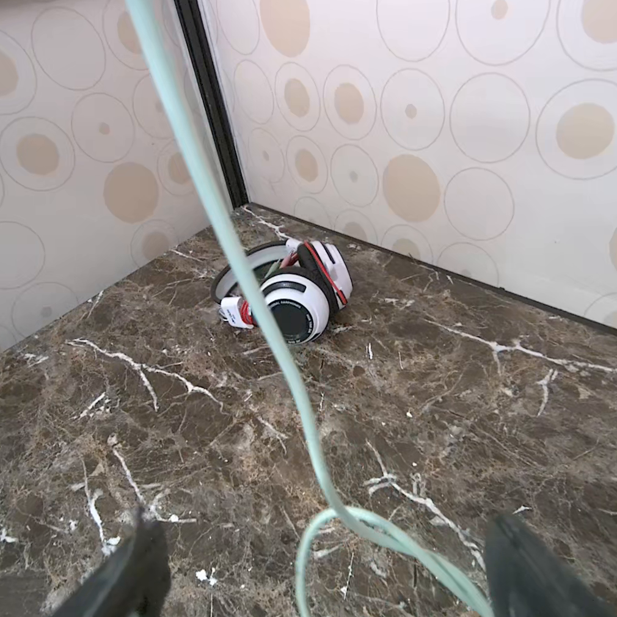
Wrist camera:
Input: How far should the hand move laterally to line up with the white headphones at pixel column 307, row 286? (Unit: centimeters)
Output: Estimate: 2.2 cm to the left.
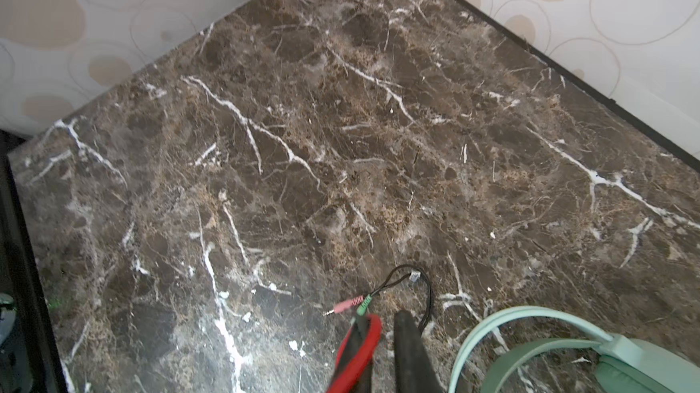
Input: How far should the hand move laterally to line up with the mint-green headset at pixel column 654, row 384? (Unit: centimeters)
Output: Estimate: 20.2 cm to the right.
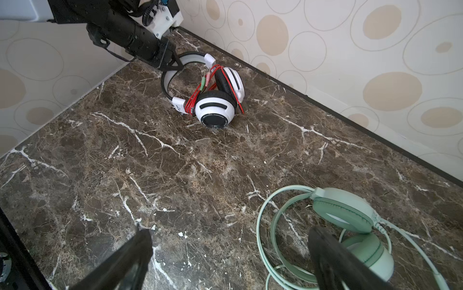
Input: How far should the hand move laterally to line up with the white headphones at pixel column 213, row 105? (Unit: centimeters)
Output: Estimate: 3.8 cm to the left.
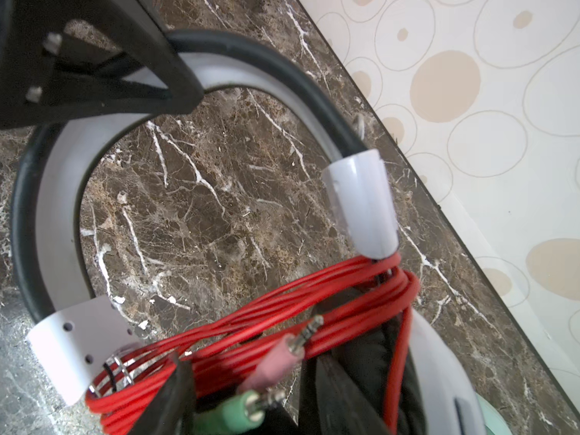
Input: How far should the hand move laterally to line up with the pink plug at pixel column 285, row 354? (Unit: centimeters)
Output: Estimate: 1.0 cm to the right.
